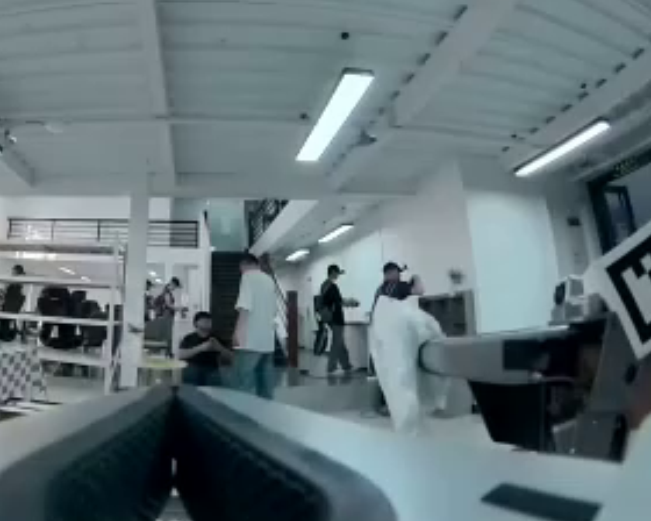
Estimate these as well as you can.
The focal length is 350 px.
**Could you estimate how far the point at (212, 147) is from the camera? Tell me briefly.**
Approximately 11.2 feet.

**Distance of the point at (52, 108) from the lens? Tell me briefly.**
7.1 feet, roughly.

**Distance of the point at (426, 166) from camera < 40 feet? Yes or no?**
yes

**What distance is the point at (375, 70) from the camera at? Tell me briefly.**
Roughly 8.7 feet.

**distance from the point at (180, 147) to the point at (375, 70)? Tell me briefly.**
Looks like 6.7 feet.

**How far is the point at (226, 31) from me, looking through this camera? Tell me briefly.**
I'd say 6.3 feet.

